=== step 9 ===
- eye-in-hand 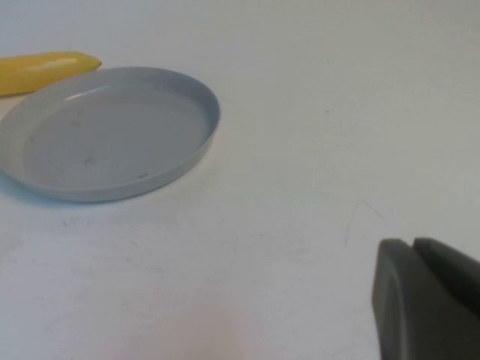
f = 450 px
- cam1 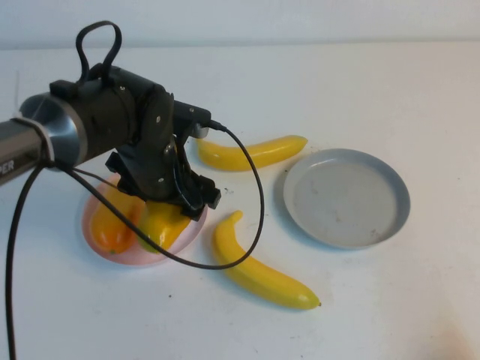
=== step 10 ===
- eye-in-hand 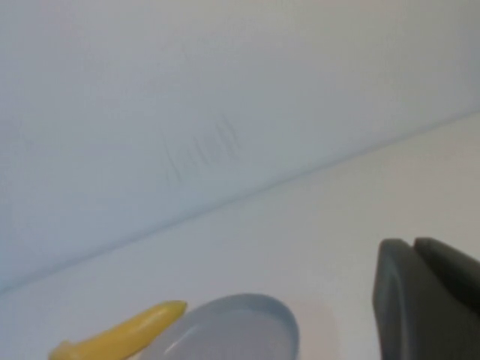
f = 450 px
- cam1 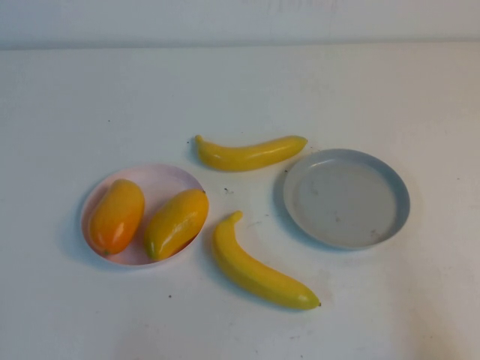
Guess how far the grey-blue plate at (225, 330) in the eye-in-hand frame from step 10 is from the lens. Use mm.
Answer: I'd estimate 472 millimeters.
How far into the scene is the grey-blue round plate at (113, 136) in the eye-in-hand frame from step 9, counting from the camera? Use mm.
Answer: I'd estimate 383 millimeters.
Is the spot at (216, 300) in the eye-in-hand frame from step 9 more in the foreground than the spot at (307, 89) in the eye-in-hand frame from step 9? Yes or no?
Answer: Yes.
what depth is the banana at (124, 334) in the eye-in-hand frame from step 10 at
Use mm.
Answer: 497 millimeters, roughly.
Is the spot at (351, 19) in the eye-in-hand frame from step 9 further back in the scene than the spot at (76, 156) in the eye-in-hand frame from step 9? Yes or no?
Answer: Yes.
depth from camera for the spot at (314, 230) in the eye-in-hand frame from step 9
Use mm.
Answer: It's roughly 305 millimeters from the lens.
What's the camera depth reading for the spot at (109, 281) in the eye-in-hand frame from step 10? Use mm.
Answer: Close to 694 millimeters.
